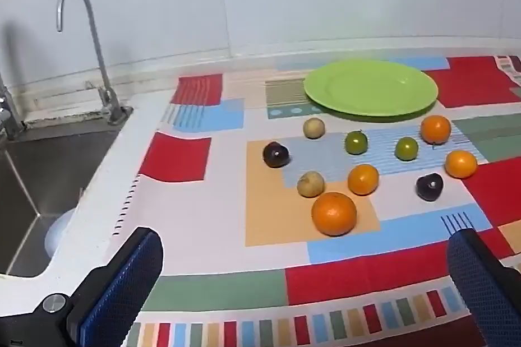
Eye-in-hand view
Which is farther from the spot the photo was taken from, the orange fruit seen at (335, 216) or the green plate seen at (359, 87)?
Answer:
the green plate
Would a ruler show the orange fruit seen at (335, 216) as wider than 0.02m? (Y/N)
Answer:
Y
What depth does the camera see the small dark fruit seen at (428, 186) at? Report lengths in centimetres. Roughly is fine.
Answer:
33cm
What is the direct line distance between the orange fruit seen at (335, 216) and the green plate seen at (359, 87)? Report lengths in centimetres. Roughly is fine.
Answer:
33cm
